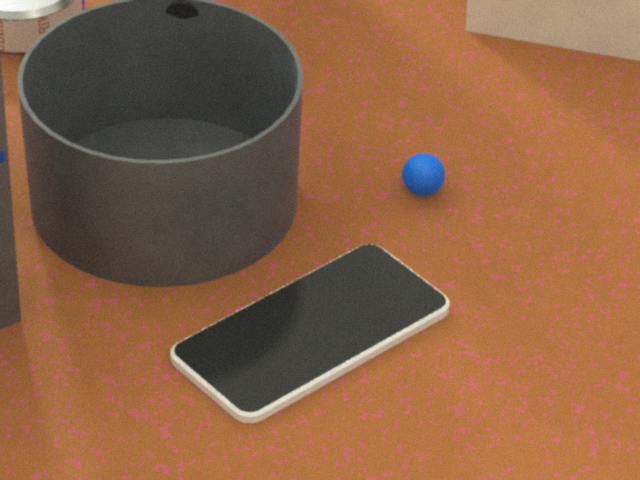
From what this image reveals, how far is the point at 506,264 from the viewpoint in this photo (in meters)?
1.506

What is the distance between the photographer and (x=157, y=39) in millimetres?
1568

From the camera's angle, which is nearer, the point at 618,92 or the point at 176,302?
the point at 176,302

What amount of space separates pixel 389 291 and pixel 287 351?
0.080 meters

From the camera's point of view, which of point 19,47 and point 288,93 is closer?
point 288,93

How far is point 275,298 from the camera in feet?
4.807

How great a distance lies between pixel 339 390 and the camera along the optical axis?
1417mm

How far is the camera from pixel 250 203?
1468 millimetres

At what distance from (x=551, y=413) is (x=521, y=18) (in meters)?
0.366

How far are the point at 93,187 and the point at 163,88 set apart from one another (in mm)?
165

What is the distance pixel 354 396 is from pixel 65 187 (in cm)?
21.1

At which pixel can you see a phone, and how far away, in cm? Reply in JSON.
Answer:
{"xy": [308, 332], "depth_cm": 144.3}

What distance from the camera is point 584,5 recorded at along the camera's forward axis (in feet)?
5.433

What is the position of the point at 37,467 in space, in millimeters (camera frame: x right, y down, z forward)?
(-154, 124, 1366)

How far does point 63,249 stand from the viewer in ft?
4.905

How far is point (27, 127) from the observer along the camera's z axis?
1467 mm

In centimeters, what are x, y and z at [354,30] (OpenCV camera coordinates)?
(2.3, -14.2, 169.3)

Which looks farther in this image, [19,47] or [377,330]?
[19,47]
